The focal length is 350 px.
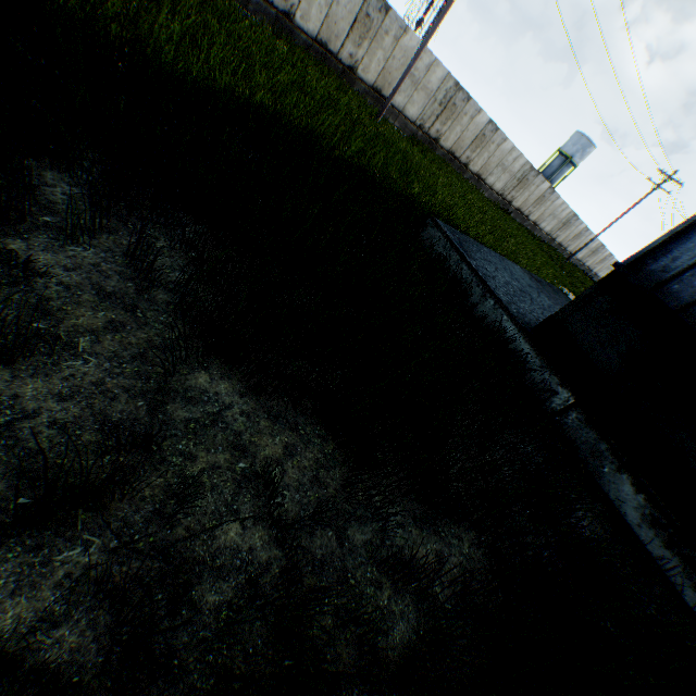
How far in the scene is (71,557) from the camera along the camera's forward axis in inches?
58.3

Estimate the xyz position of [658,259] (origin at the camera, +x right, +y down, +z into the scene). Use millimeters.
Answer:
(4374, -1249, 4902)

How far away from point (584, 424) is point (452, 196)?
11.4m

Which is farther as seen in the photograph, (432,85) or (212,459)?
(432,85)

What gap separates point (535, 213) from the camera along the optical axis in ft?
105

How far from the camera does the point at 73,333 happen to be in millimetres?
2080

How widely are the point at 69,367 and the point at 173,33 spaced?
6.73m

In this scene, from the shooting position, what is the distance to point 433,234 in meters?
7.15

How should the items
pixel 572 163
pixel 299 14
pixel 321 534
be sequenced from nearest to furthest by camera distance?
pixel 321 534 → pixel 299 14 → pixel 572 163

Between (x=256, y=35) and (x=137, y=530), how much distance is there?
45.5 feet

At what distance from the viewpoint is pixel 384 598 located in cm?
217

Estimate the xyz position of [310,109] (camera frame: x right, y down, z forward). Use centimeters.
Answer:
(-92, -587, 856)

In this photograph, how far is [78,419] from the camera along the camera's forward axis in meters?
1.82

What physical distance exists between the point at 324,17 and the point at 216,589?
20518mm

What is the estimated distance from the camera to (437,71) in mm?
18672

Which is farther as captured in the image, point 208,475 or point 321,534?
point 321,534

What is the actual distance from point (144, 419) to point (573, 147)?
7031 cm

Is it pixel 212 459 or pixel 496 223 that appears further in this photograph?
pixel 496 223

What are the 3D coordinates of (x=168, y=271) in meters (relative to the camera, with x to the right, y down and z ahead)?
(-1.47, -0.63, 2.85)

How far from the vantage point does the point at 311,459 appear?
2510 mm

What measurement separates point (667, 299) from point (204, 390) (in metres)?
5.92

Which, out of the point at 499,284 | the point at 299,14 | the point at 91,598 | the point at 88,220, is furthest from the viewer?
the point at 299,14

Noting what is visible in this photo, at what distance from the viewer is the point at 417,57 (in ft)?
44.9
